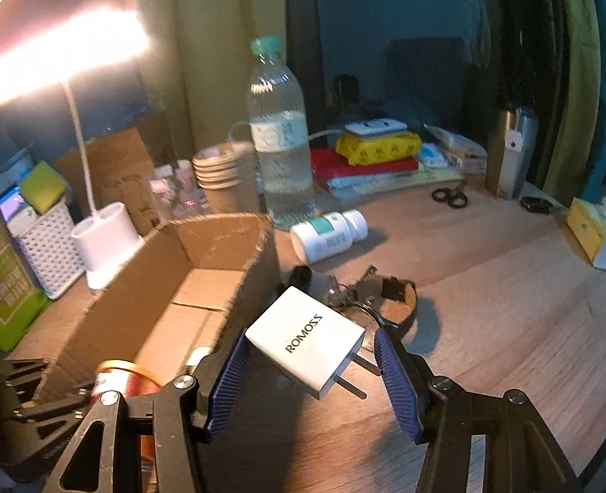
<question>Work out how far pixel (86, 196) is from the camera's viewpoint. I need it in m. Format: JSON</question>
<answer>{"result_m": 0.31}</answer>
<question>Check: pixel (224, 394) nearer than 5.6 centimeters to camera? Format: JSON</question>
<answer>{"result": false}</answer>
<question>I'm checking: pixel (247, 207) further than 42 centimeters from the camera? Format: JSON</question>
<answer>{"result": false}</answer>
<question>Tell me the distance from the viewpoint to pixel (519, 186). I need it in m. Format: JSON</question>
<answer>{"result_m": 0.34}</answer>
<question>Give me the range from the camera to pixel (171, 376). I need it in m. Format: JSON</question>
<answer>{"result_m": 0.18}</answer>
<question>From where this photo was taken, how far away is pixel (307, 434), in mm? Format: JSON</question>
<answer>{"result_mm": 146}</answer>
